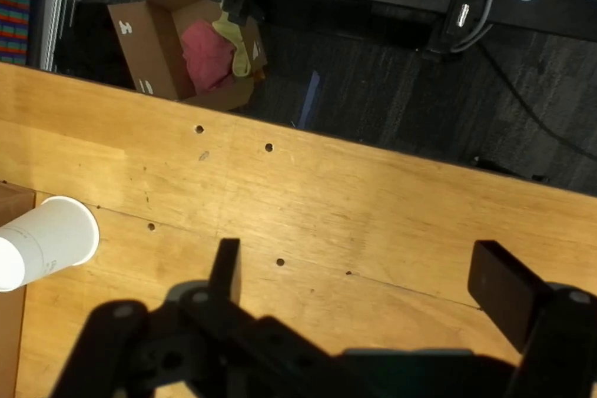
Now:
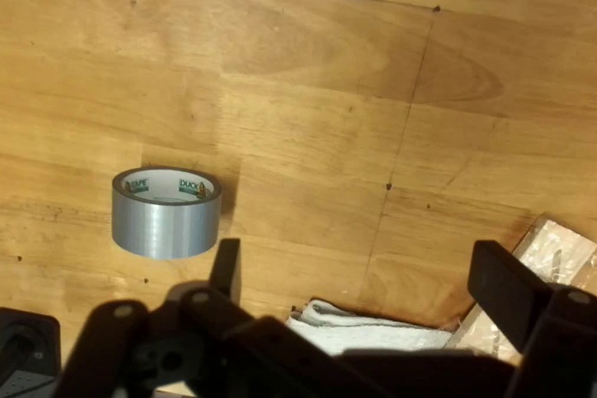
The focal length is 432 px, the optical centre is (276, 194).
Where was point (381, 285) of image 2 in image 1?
out of view
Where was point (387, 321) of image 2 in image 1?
out of view
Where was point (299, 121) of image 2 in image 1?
hidden
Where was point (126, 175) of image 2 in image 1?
out of view
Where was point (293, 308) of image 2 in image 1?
out of view
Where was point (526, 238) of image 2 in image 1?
out of view
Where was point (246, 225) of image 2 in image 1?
out of view
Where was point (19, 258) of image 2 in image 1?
out of view
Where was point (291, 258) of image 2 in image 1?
out of view
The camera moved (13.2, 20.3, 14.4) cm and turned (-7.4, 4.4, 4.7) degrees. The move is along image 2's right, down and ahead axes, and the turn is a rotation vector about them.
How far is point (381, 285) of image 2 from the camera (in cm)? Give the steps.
Match in image 1: out of view, so can't triangulate
Depth by eye ≈ 44.1 cm
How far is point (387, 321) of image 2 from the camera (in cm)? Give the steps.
Match in image 1: out of view, so can't triangulate
Depth by eye ≈ 45.0 cm
